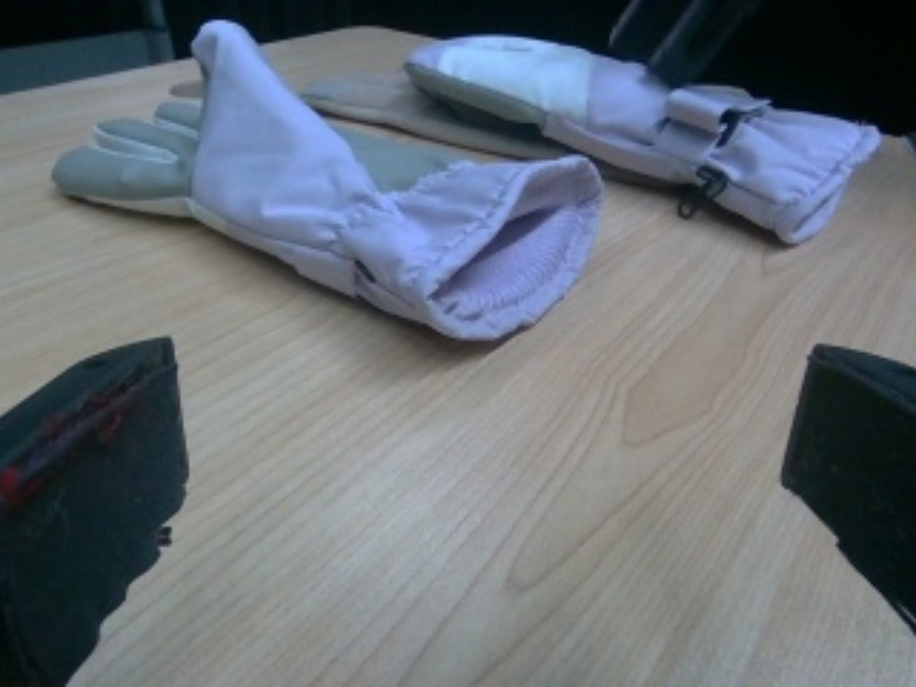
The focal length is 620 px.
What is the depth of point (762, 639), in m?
0.13
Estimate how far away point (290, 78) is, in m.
0.47
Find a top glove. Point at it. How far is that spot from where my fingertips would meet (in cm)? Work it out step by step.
Where the fingertips would meet: pixel (483, 379), depth ≈ 11.2 cm
Top glove: pixel (768, 158), depth ≈ 26.8 cm
Forward = object depth - fingertip depth = 26.8 - 11.2 = 15.6 cm
Right of the fingertips ≈ 14.0 cm
Down from the fingertips ≈ -8.7 cm
Total distance = √(forward² + right² + down²) = √(15.6² + 14.0² + (-8.7)²) = 22.7 cm
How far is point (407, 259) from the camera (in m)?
0.19
